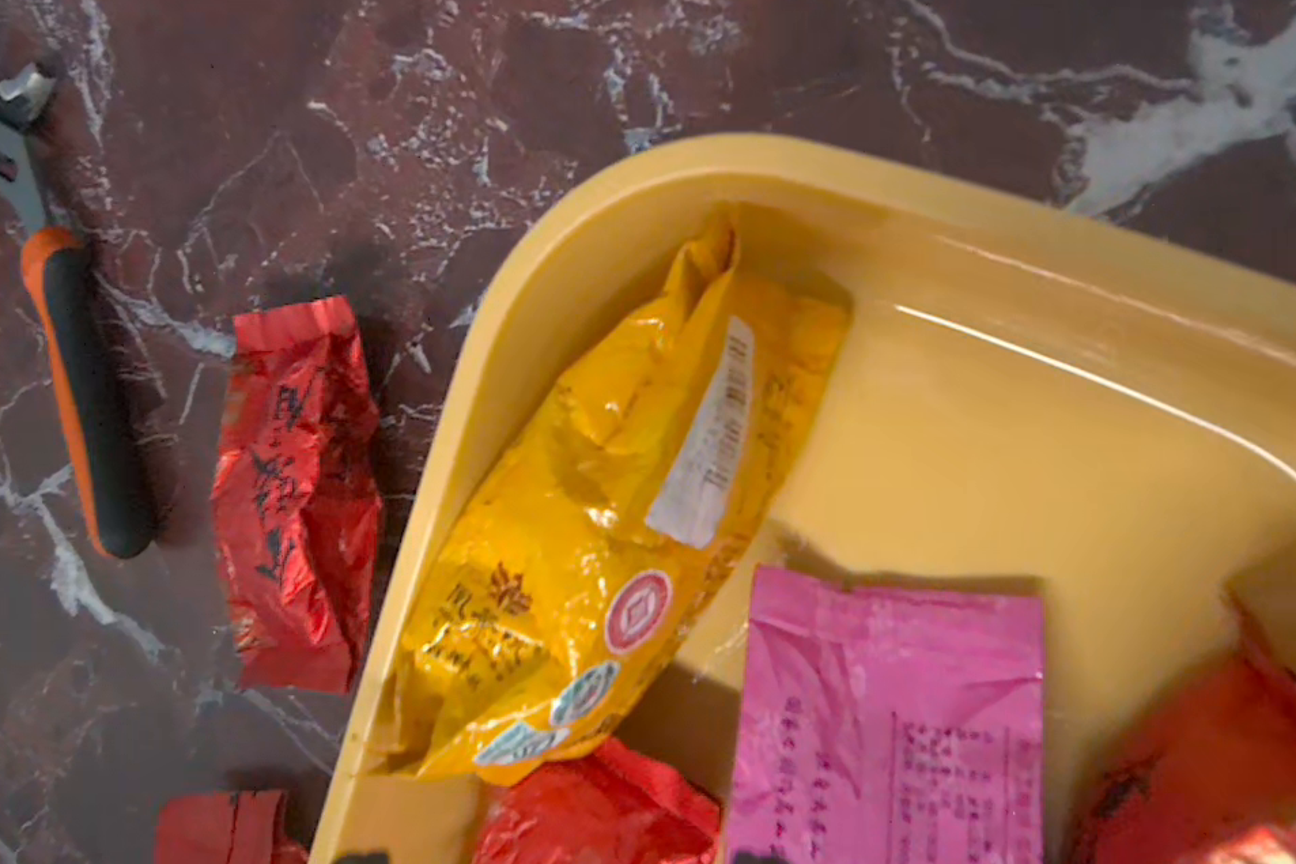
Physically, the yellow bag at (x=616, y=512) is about four inches in length.
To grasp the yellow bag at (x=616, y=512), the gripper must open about two inches.
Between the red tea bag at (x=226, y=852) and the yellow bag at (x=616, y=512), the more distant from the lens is the red tea bag.
